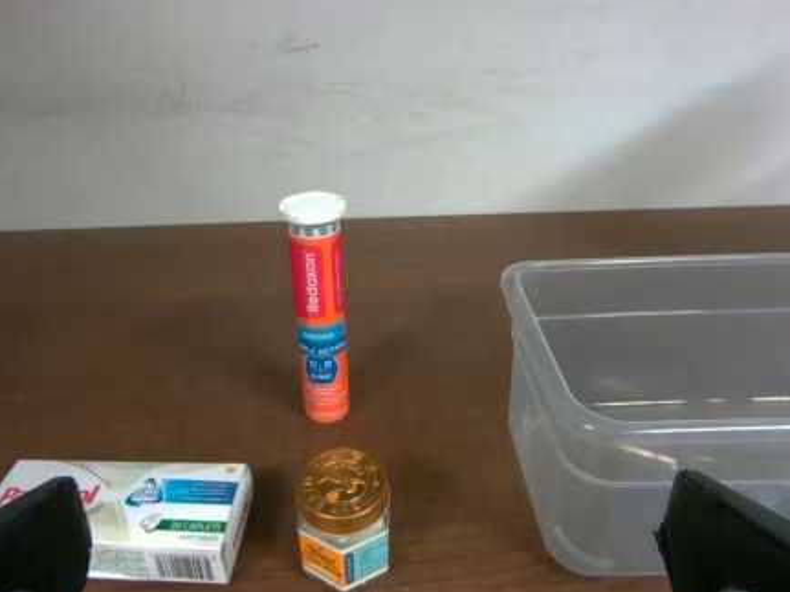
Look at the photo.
If the gripper's fingertips are the origin and the axes are the camera's (x forward, y right, z up), what are the gold embossed lid's coordinates in inches?
Answer: (5.9, -0.5, -1.9)
